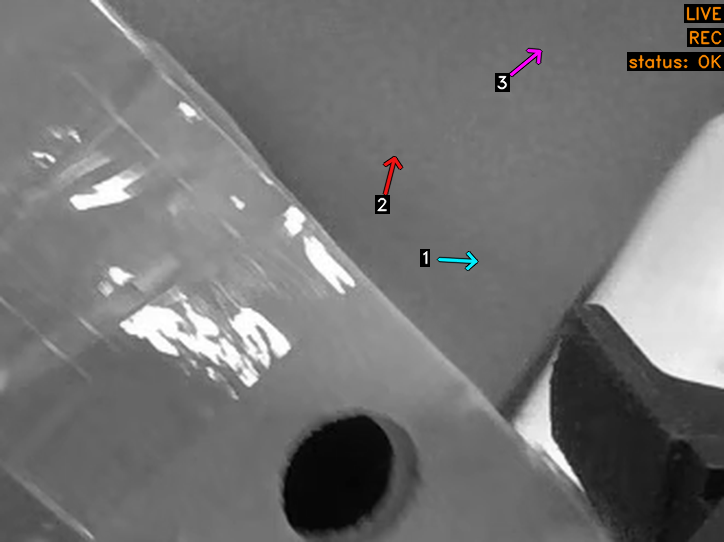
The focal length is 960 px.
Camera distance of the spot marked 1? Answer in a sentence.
I'd estimate 0.419 metres.
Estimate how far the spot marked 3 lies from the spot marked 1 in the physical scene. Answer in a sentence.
I'd say 0.089 metres.
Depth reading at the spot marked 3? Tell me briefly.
Roughly 0.411 metres.
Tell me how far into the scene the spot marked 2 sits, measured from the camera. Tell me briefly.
0.398 metres from the camera.
